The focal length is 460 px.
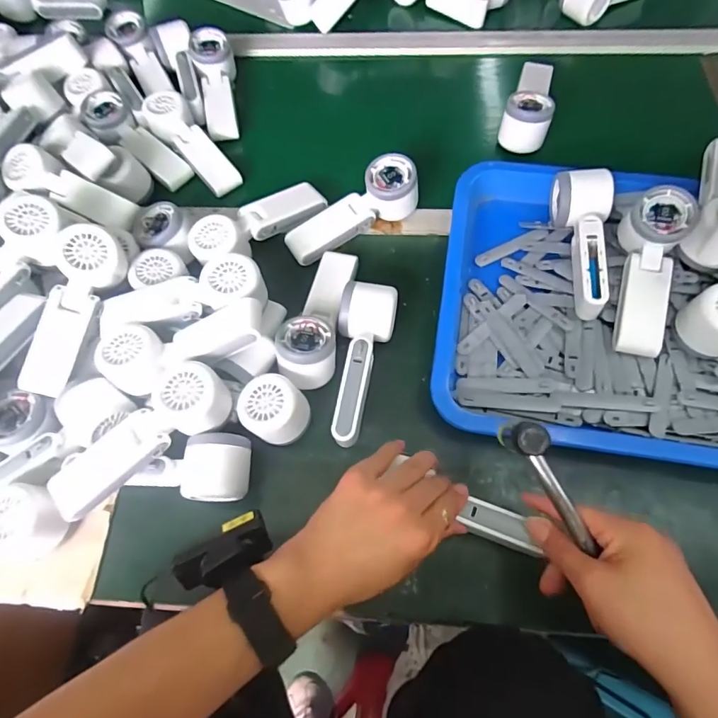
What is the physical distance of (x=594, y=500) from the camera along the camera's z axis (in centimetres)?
42.0

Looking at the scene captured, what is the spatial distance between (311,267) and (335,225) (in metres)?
0.056

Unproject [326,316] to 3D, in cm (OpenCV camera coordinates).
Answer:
(-3.5, -4.5, 48.6)

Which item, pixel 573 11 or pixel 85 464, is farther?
pixel 573 11

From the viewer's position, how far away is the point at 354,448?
459 millimetres

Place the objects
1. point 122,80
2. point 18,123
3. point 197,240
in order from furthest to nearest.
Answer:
1. point 122,80
2. point 18,123
3. point 197,240

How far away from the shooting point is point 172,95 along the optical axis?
1.988 ft

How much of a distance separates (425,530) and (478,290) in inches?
11.39

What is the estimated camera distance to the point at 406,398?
474mm

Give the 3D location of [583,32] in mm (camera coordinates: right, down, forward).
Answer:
(345, -501, 703)

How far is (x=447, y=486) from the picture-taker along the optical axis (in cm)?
37.1

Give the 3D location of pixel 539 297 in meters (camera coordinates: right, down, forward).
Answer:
(0.196, -0.067, 0.499)

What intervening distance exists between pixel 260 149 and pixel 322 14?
227 millimetres

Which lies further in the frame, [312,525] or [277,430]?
[277,430]

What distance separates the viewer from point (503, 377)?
0.465 m

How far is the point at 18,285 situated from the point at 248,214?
242 millimetres

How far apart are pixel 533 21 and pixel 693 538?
83.6 cm

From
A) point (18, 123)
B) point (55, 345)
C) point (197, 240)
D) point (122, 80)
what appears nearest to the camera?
point (55, 345)

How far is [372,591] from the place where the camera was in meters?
0.322

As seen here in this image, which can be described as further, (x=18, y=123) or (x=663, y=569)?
(x=18, y=123)

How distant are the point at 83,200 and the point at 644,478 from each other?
0.659m

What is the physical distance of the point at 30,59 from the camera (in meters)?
0.619

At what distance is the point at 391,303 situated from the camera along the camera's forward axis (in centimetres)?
45.6
